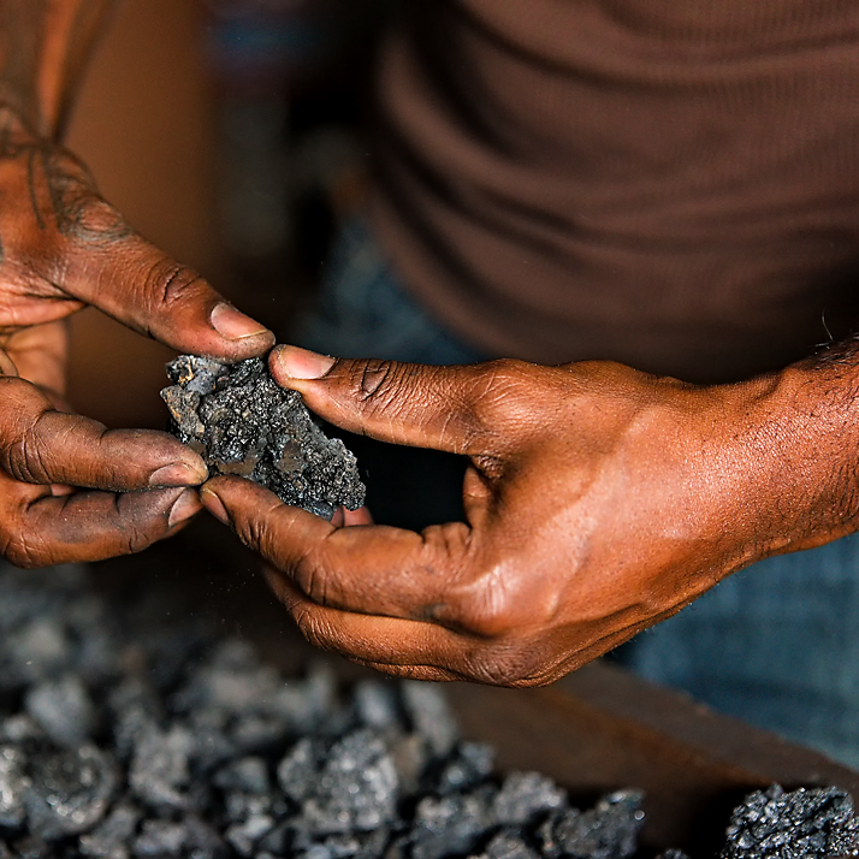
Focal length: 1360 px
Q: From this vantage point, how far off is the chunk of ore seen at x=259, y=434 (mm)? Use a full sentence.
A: In this image, the depth of the chunk of ore seen at x=259, y=434 is roughly 382 mm.
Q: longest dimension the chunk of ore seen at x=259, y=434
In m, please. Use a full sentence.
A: The length of the chunk of ore seen at x=259, y=434 is about 0.07 m.
